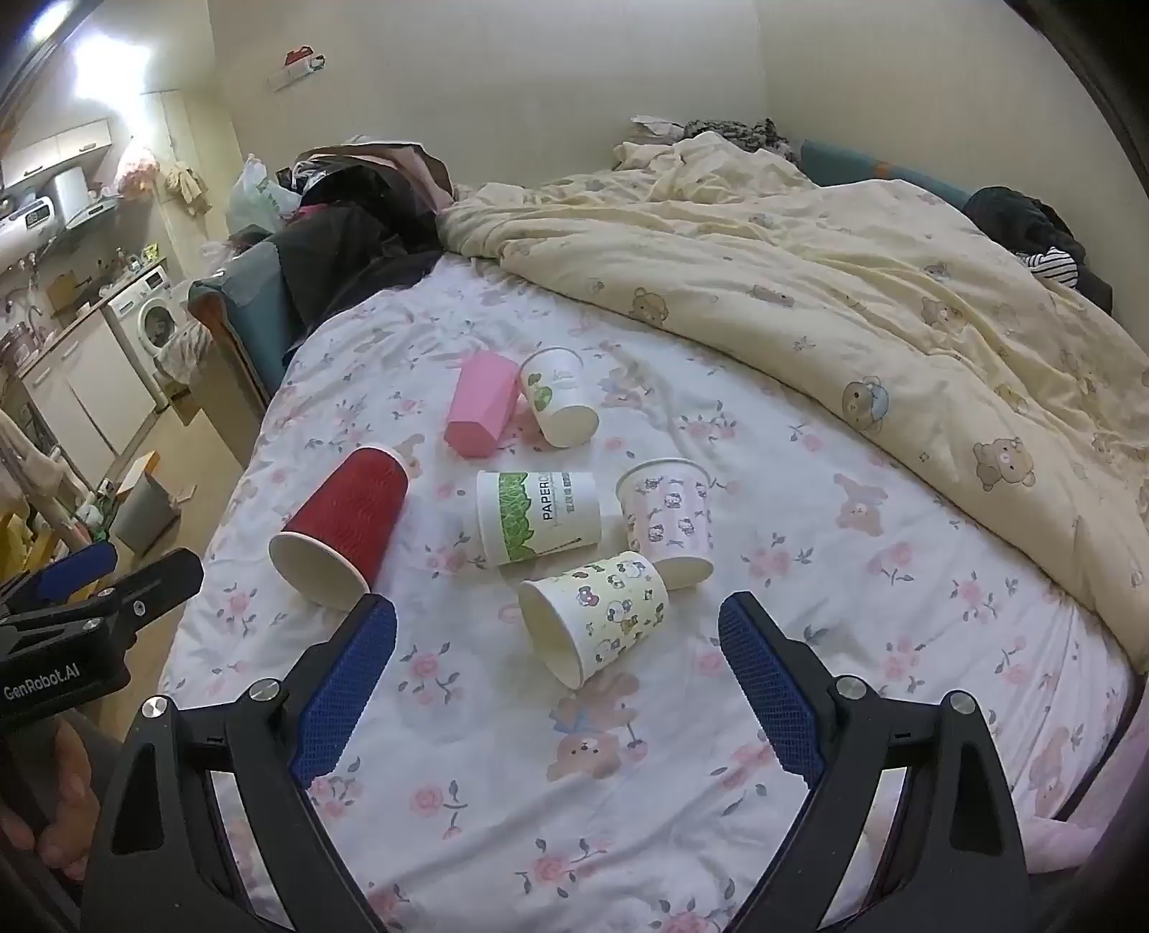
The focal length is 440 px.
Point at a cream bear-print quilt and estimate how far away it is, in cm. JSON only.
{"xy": [740, 260], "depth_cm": 50.9}
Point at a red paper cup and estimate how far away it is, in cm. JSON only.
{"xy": [329, 552], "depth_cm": 26.1}
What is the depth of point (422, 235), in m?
1.019
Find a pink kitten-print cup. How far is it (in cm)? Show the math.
Pixel: (664, 497)
Endpoints: (656, 459), (688, 586)
Apparent span = √((688 - 656)² + (586 - 459)²) = 131 px
Real span ≈ 8.8 cm
Distance from the camera = focal length · real span / apparent span = 440 · 8.8 / 131 = 29.6 cm
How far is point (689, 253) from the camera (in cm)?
51.6
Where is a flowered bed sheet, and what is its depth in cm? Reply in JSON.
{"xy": [492, 798], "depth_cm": 20.4}
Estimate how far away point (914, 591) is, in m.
0.234
